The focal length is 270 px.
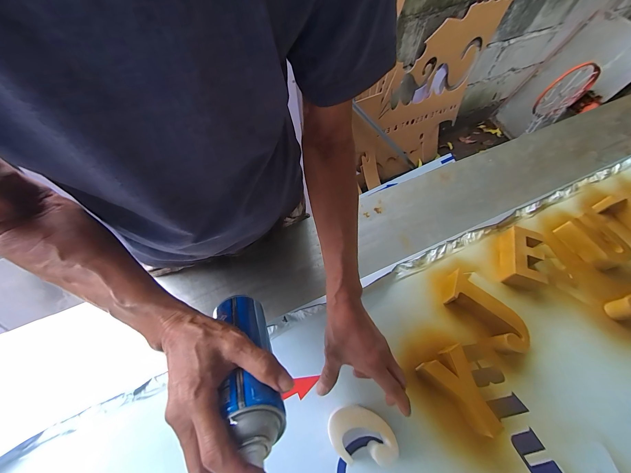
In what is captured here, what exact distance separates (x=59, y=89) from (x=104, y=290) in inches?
7.74

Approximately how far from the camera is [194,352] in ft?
0.769

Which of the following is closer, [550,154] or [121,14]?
[121,14]

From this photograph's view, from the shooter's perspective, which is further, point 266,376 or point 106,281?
point 106,281

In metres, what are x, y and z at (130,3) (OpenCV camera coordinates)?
(-0.095, -0.121, 0.138)

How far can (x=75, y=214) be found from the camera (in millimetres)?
310

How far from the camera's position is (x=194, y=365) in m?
0.227

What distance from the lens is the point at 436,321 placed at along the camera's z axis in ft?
1.537

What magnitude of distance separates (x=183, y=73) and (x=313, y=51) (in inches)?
4.66

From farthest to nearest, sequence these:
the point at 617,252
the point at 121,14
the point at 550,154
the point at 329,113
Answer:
1. the point at 550,154
2. the point at 617,252
3. the point at 329,113
4. the point at 121,14

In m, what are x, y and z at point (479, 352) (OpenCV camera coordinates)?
(0.270, 0.191, 0.440)

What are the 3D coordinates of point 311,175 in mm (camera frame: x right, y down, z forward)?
(-6, -90, 392)

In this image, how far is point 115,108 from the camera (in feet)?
0.568

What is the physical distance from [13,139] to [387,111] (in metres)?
1.450

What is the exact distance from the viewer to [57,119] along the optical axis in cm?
16.0

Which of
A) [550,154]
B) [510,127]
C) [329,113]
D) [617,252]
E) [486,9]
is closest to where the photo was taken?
[329,113]

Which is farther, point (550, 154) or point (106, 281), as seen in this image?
point (550, 154)

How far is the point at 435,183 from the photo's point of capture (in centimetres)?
67.7

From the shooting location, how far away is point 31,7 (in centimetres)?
12.3

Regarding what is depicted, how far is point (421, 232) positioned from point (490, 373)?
27.8 cm

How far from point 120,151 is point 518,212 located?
27.91 inches

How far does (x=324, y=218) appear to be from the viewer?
0.372 meters

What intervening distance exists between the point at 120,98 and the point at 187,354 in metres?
0.203
